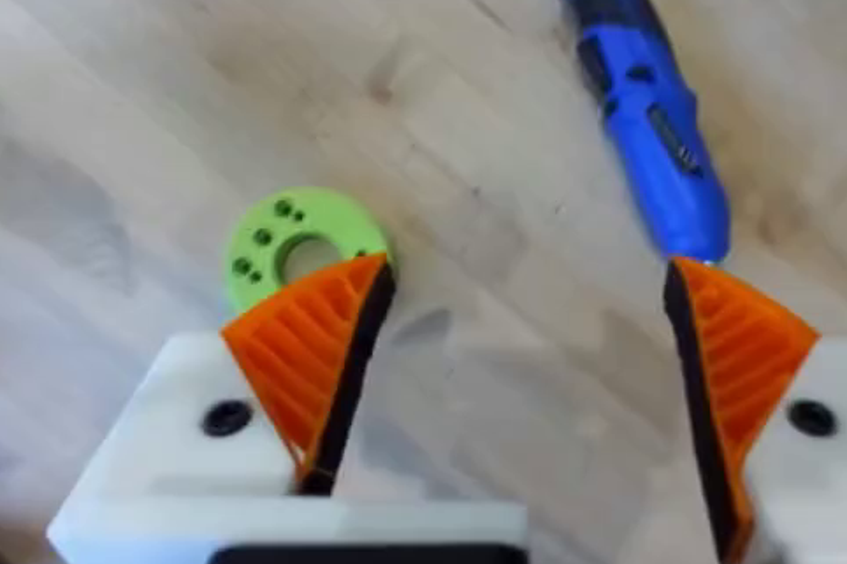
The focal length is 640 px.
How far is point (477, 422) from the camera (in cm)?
37.0
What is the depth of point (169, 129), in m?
0.368
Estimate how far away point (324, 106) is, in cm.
38.1
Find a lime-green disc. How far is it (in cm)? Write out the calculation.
Pixel: (306, 213)
Endpoints: (227, 263), (370, 214)
Apparent size = √((370 − 227)² + (263 − 214)²) = 151 px
Actual size ≈ 8.0 cm
Depth = focal length × actual size / apparent size = 640 × 8.0 / 151 = 33.9 cm
